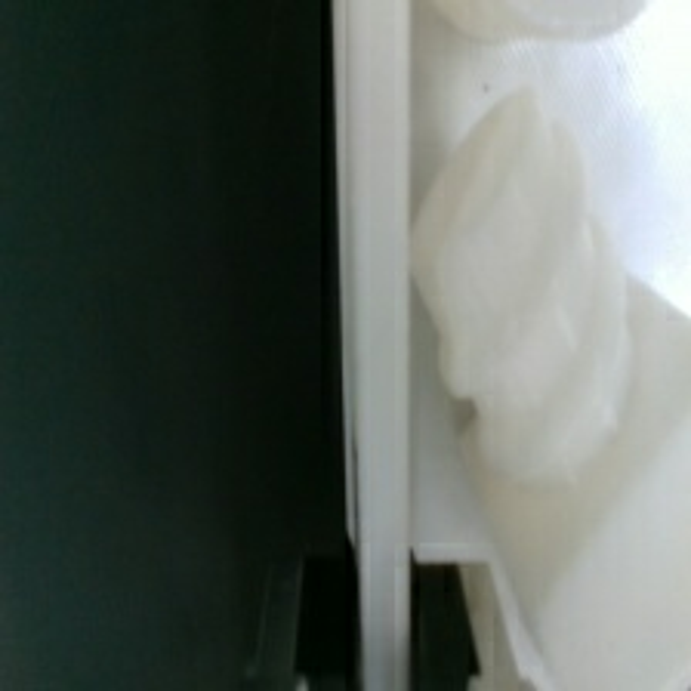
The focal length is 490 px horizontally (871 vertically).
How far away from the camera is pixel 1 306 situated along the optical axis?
8.6 cm

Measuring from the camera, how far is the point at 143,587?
0.099 m

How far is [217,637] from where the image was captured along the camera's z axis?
0.102m

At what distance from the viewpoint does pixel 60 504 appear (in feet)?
0.310

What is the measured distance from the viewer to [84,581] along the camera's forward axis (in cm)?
9.8

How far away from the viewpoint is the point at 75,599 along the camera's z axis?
98 millimetres

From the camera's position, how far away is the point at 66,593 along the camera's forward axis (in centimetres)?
9.8
